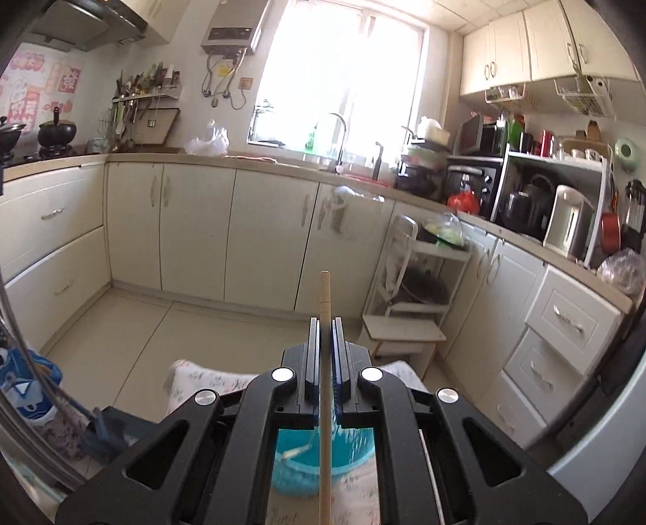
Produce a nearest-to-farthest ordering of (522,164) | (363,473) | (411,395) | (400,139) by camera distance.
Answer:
(411,395) < (363,473) < (522,164) < (400,139)

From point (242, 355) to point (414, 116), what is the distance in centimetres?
185.4

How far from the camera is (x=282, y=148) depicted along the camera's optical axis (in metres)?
1.491

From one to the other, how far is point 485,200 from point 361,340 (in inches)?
39.94

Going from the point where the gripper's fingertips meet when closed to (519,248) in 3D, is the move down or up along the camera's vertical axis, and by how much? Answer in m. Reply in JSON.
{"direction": "up", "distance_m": 0.093}

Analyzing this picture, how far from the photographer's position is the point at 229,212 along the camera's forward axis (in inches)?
41.85

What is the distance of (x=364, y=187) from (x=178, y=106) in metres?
1.365

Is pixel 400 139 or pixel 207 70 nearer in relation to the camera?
pixel 207 70

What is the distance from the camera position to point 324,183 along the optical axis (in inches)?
41.92

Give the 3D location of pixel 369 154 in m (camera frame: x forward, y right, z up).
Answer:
(1.593, 0.335, 0.753)

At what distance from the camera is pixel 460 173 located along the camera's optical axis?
136.6 cm

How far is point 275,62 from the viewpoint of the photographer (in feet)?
4.126

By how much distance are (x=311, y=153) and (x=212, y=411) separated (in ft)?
5.469

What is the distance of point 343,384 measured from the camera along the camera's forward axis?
0.254 feet

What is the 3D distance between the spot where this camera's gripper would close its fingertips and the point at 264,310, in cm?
121.7

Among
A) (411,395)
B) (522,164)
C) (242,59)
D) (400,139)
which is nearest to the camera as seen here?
(411,395)

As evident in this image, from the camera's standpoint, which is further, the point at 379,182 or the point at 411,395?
the point at 379,182

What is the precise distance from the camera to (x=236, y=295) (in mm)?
1232

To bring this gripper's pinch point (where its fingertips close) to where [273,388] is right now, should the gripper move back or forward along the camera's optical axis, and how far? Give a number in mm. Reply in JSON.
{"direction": "back", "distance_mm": 59}

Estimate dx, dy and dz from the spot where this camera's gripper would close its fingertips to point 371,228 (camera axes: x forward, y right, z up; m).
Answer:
(0.922, 0.215, 0.183)

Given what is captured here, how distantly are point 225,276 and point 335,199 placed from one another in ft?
2.159

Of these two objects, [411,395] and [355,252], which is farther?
[355,252]

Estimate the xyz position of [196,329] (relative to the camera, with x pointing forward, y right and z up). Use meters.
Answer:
(1.081, -0.611, -0.328)

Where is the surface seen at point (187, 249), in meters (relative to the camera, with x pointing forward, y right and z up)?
(1.103, -0.658, 0.064)

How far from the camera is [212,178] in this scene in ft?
3.252

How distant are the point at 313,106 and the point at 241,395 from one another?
1737mm

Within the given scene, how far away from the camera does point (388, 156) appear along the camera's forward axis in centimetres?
160.0
